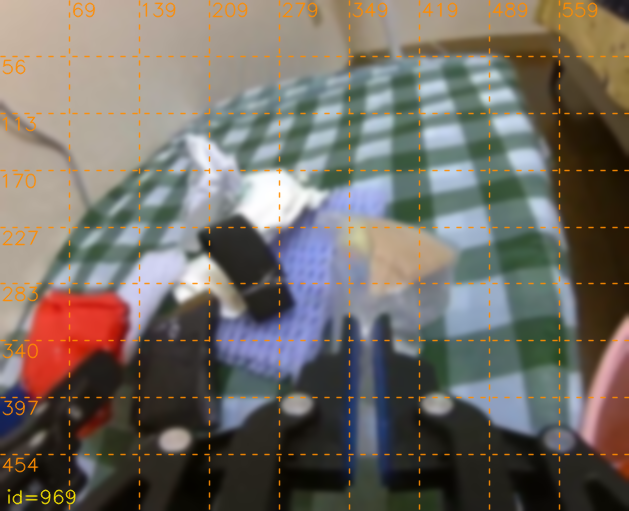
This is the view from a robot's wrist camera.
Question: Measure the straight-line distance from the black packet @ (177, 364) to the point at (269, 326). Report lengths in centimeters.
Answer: approx. 6.1 cm

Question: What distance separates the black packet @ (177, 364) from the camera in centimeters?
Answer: approx. 21.3 cm

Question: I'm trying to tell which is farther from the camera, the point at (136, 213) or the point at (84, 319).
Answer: the point at (136, 213)

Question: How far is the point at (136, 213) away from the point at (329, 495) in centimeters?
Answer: approx. 34.1 cm

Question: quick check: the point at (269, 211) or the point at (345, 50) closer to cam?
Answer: the point at (269, 211)

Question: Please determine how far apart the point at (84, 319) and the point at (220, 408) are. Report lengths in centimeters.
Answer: approx. 8.4 cm

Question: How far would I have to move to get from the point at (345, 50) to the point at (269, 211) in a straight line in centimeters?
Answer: approx. 131.1 cm

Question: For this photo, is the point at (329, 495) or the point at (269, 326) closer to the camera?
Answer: the point at (329, 495)

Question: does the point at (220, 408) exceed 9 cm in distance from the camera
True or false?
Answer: true

